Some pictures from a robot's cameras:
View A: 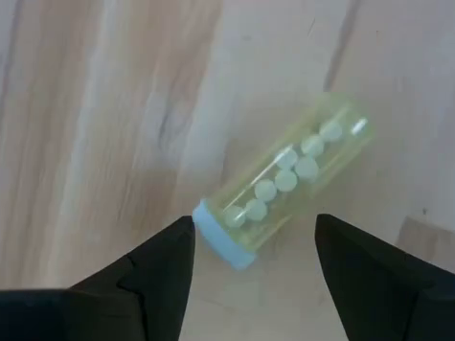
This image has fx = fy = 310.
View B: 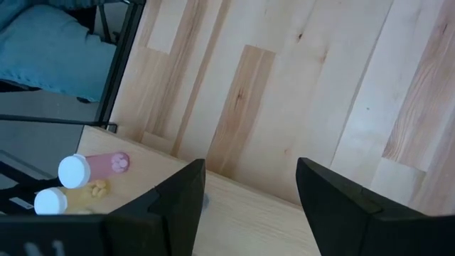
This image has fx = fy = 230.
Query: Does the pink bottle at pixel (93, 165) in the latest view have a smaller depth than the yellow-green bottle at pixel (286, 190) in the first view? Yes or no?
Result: No.
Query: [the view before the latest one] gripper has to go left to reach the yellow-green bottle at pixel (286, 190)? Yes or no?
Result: No.
